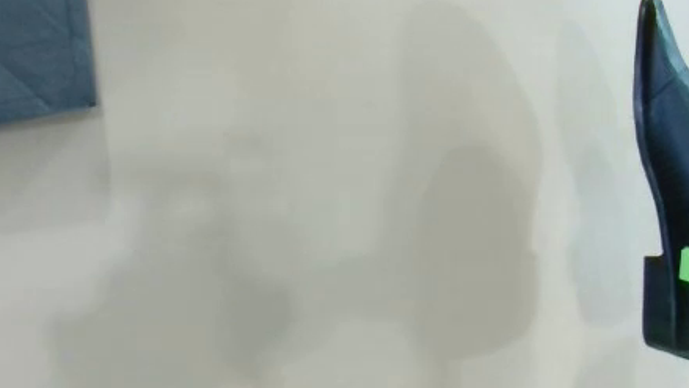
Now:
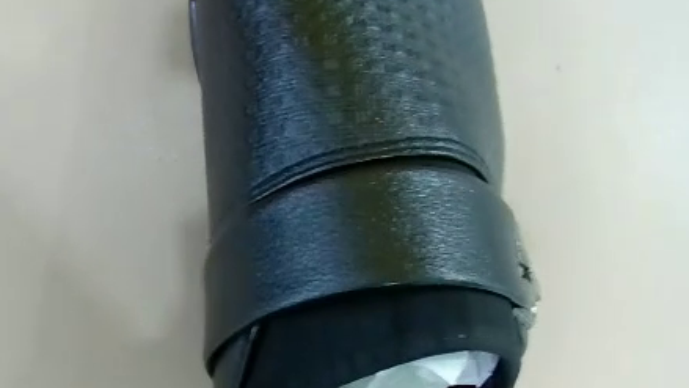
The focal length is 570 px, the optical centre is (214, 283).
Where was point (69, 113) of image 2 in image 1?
[329, 240]
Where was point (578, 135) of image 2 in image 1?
[522, 234]
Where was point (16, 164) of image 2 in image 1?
[305, 262]
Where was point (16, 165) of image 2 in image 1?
[305, 263]
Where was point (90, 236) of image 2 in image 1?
[336, 295]
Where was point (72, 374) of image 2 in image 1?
[324, 364]
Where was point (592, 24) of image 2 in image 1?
[524, 184]
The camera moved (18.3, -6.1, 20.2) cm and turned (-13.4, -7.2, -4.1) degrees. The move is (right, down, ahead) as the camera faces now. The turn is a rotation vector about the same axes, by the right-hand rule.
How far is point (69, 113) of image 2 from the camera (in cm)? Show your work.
In image 1: (329, 240)
Lens distortion: too large to triangulate
Depth ≈ 17.1 cm
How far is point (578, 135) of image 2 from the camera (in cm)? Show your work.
In image 1: (522, 234)
Lens distortion: too large to triangulate
Depth ≈ 17.3 cm
